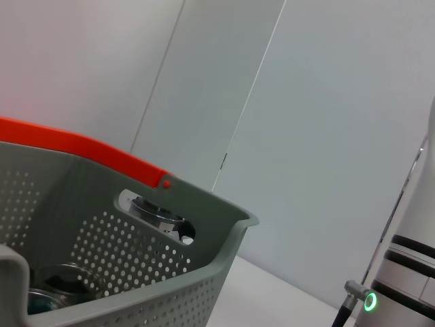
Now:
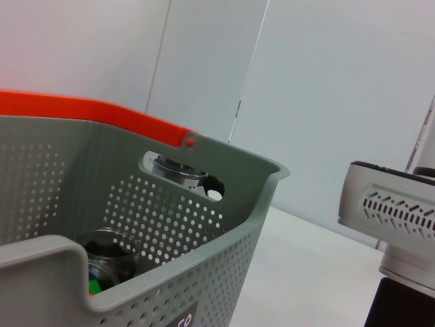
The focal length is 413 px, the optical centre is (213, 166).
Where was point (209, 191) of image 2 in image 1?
[183, 237]
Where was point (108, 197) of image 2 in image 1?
[78, 232]
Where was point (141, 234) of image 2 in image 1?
[106, 273]
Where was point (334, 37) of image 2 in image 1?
[319, 103]
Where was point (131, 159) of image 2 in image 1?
[107, 196]
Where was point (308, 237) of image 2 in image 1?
[281, 296]
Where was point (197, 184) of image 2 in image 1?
[172, 229]
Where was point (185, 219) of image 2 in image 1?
[153, 260]
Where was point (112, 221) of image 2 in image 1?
[79, 257]
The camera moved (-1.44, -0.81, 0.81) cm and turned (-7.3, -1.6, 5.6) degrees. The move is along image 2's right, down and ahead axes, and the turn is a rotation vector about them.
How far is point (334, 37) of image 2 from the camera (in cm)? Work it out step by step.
Match in image 1: (319, 103)
Lens distortion: small
With the camera's turn undone = (319, 103) rotated by (7.3, 1.6, -5.6) degrees = (325, 36)
Shift in x = 325 - 334 = -9 px, too small to triangulate
Estimated depth ≈ 86.1 cm
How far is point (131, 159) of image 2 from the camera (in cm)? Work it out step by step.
Match in image 1: (107, 196)
Lens distortion: small
With the camera's turn undone = (107, 196) rotated by (7.3, 1.6, -5.6) degrees = (120, 153)
Shift in x = 120 - 131 = -11 px
Pixels from centre = 120 - 213 = -93 px
Depth = (focal length × move right - pixels from centre × move ahead) / shift = (413 × (-1.44) - (-93) × 0.81) / (-11) = (-594.72 - (-75.33)) / (-11) = -519.39 / (-11) = 47.2 cm
